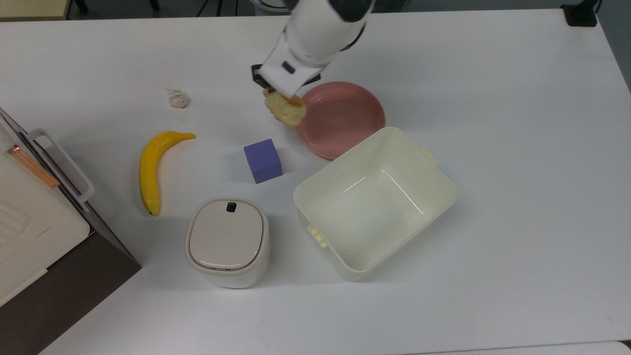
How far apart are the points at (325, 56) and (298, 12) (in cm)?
7.3
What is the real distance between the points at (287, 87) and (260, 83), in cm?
15.2
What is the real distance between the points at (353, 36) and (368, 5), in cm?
4.3
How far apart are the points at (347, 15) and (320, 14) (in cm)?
3.4
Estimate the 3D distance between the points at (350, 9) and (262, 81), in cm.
28.2
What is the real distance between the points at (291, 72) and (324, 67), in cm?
5.3
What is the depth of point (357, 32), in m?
0.571
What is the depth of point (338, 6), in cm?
53.3
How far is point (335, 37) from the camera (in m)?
0.566
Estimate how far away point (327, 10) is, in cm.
53.6
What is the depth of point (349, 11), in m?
0.538
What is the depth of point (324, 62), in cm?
64.7
